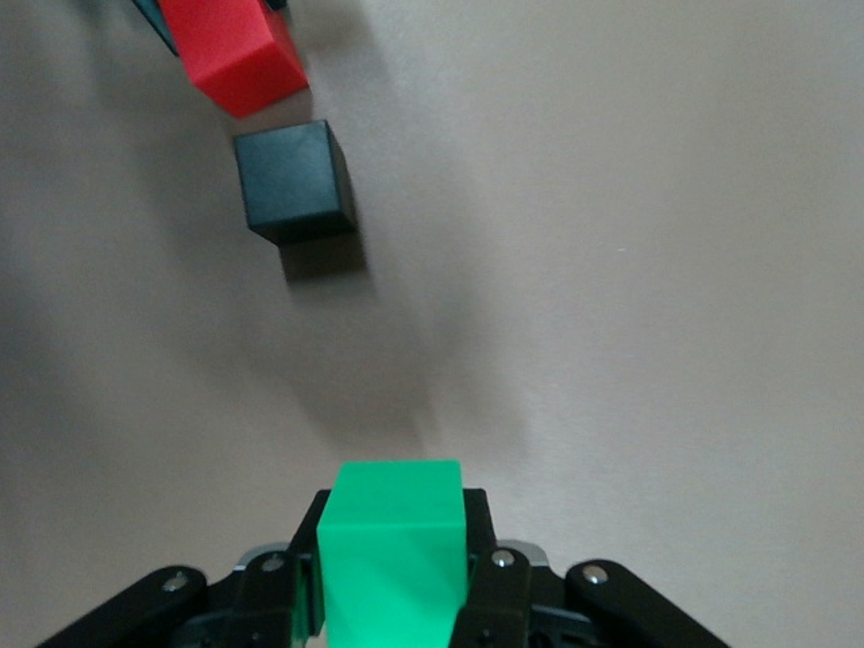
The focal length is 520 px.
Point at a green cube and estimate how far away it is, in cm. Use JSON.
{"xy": [392, 527], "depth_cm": 11.6}
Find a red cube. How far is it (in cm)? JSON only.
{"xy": [235, 47], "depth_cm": 18.0}
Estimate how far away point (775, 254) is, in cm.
21.5
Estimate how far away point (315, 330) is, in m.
0.216
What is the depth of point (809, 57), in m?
0.219
